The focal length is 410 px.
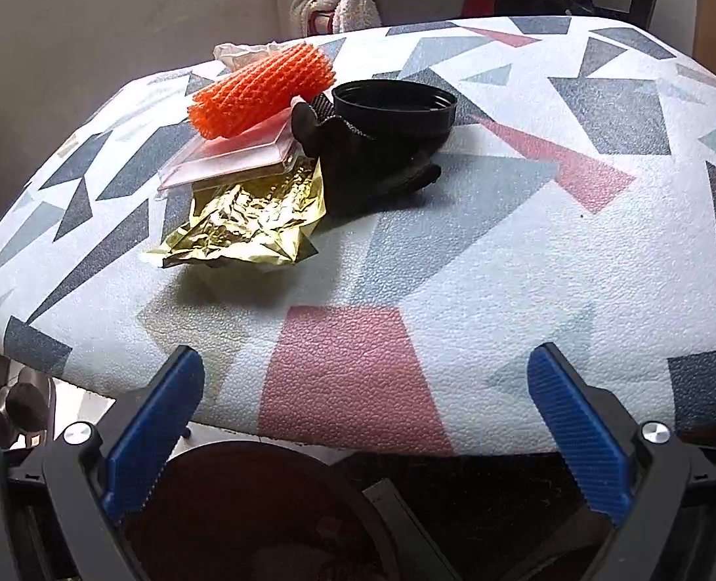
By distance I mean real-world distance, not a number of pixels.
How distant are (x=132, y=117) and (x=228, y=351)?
500 millimetres

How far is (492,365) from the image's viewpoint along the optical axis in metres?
0.159

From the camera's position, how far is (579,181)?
0.214 metres

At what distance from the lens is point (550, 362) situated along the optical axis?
0.328 feet

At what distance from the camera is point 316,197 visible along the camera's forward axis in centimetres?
21.9

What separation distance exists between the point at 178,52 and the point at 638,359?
1.407 meters

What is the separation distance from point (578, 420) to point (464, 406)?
0.244 ft

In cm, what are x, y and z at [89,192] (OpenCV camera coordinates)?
(-29.6, -9.7, 36.3)

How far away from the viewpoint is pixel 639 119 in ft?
0.794

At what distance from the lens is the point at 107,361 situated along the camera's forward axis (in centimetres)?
20.9

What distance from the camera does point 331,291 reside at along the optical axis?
206 millimetres

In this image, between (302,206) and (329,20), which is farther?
(329,20)

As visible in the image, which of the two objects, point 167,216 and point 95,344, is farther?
point 167,216

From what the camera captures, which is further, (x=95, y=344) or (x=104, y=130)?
(x=104, y=130)

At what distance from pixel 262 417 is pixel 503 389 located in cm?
10.6

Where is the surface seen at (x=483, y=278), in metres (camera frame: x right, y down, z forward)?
(0.060, -0.005, 0.189)

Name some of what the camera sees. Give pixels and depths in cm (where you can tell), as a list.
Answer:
- clear plastic case [228,161]
- brown trash bin [268,559]: 37.4 cm
- patterned table [596,237]: 18.5 cm
- crumpled gold foil wrapper [249,223]: 21.9 cm
- orange foam net [261,90]

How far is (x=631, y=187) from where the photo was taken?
0.200m
